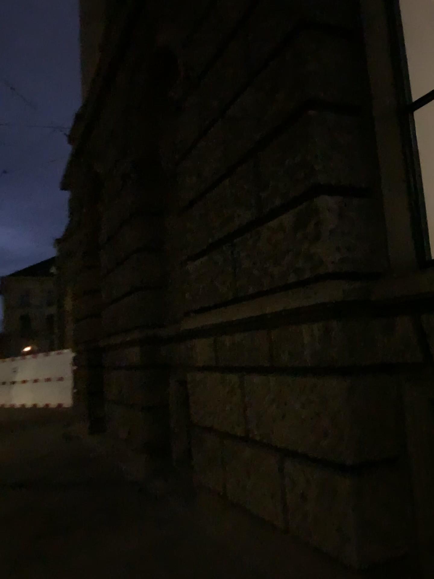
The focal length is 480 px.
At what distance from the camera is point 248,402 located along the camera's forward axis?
11.4 feet

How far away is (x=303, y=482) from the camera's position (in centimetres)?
288

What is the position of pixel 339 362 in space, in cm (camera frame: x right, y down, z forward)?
(68, 44, 269)

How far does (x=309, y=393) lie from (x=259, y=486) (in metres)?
0.94

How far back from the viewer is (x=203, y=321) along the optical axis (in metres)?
4.11

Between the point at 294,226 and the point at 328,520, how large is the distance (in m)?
1.69

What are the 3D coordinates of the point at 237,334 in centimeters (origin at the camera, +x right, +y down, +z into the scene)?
(16, 38, 355)

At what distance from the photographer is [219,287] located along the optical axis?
153 inches

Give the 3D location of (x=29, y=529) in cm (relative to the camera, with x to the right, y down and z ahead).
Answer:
(-166, 218, 429)

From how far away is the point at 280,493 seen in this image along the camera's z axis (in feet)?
10.1

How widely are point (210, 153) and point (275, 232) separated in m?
1.25

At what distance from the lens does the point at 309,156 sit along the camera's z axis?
2.88 metres

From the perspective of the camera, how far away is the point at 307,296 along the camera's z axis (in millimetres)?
2893

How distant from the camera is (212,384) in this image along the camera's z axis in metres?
4.04

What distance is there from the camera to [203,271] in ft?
13.7

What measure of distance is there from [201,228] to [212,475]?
82.6 inches
